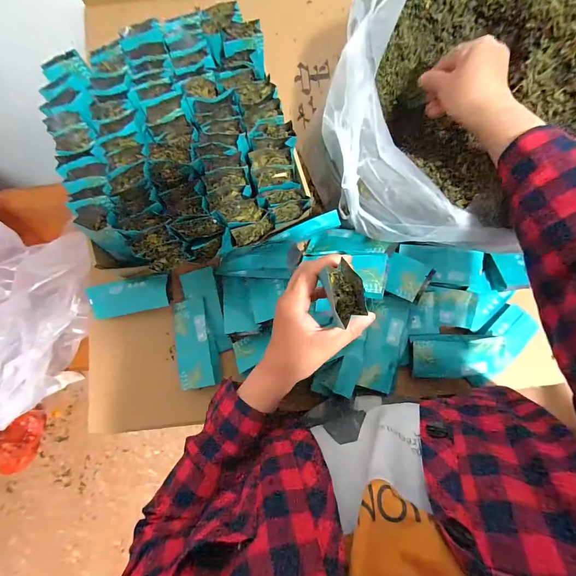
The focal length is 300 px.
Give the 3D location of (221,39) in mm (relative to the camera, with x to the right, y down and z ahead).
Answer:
(-92, -342, 417)

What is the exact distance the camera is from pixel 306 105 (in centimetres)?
54.5

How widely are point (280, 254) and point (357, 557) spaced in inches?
14.07

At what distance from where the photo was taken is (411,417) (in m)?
0.28

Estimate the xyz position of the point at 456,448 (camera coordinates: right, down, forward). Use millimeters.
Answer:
(135, 129, 244)

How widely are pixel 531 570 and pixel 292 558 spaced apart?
0.13 meters

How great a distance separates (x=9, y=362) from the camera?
491 millimetres

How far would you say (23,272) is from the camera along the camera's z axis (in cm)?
47.5

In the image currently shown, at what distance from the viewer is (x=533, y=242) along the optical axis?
0.917ft

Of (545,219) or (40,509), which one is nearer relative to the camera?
(545,219)

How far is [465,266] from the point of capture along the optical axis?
0.44 meters

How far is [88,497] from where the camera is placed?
40.83 inches

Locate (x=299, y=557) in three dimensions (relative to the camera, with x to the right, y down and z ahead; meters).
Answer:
(0.007, 0.174, 0.197)

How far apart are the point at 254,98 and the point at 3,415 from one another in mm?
640

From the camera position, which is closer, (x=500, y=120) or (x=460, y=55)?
(x=500, y=120)

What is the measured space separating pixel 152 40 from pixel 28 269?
382 millimetres

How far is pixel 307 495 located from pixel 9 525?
141.4 centimetres

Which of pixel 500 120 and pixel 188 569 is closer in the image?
pixel 188 569

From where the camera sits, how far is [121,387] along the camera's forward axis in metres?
0.49

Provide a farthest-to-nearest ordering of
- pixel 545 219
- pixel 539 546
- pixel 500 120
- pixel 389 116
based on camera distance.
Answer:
pixel 389 116 > pixel 500 120 > pixel 545 219 > pixel 539 546

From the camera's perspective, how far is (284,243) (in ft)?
1.50

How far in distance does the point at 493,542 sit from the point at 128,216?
0.47m

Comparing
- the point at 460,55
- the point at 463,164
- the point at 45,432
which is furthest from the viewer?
the point at 45,432
